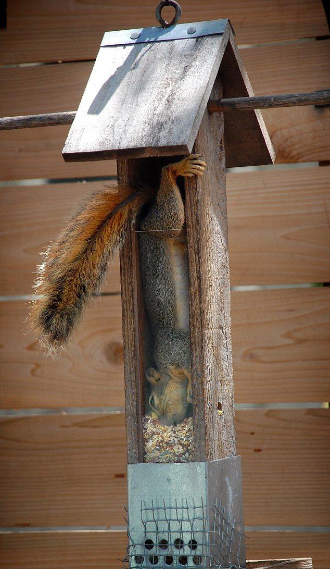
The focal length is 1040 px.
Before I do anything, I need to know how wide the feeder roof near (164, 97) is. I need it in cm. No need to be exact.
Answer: 19
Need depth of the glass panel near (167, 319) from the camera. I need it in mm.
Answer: 1196
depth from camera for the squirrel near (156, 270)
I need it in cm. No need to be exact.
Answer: 120
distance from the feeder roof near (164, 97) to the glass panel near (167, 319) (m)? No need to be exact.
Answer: 0.25
